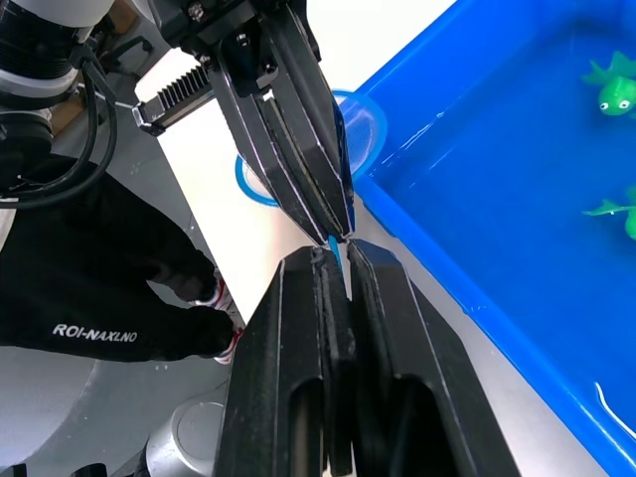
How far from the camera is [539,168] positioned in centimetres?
22.4

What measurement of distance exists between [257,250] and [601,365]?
0.246 meters

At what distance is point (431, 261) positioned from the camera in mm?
183

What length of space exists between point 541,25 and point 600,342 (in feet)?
0.669

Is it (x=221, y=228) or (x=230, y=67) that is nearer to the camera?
(x=230, y=67)

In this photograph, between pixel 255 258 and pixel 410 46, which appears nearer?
pixel 410 46

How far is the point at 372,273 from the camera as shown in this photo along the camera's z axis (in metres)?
0.074

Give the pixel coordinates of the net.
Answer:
[260, 188]

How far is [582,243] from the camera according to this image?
197 mm

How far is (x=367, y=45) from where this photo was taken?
37.8cm

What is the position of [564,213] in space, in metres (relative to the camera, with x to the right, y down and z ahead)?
(0.133, -0.012, 0.207)

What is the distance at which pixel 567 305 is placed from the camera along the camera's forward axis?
0.192 metres

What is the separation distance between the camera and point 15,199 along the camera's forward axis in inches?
11.22

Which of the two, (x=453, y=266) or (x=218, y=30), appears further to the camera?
(x=453, y=266)

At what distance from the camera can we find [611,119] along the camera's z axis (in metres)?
0.214

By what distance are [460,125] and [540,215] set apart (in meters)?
0.084

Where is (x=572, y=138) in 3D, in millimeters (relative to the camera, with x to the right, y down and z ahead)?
(147, -56, 221)
